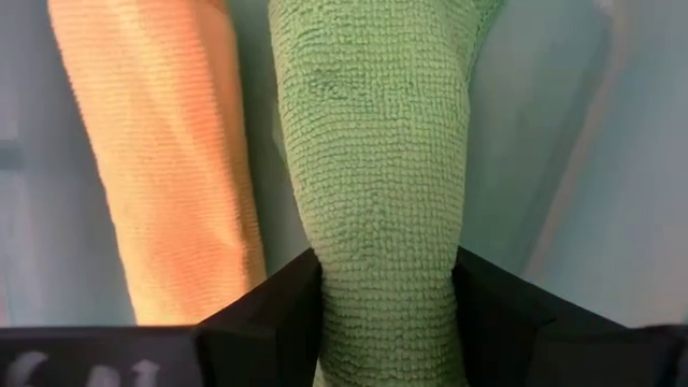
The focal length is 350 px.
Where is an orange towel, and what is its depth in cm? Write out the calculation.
Location: (161, 161)
Edge pixels: (97, 168), (243, 127)
Apparent size = sqrt((243 - 97)**2 + (168 - 127)**2) = 152 px
Actual size ~ 5.2 cm
Distance = focal length * actual size / apparent size = 350 * 5.2 / 152 = 12.0 cm
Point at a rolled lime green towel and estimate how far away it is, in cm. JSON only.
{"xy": [375, 161], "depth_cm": 8.4}
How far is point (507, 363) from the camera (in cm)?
6.6
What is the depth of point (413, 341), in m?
0.082
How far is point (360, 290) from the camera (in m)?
0.083
